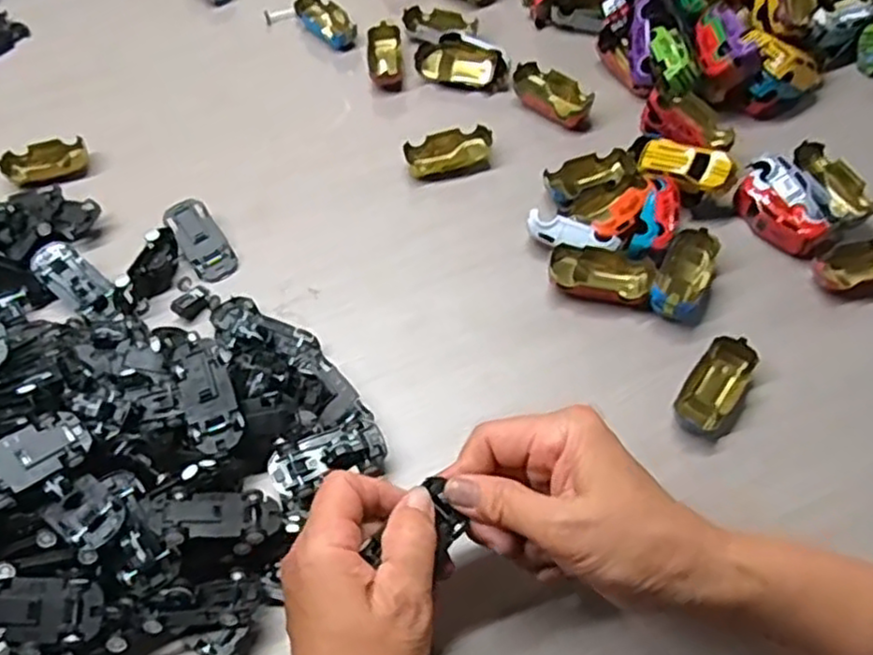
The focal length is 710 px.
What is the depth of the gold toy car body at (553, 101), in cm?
54.1
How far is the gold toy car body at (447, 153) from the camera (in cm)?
52.4
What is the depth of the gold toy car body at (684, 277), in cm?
45.0
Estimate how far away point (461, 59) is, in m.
0.545
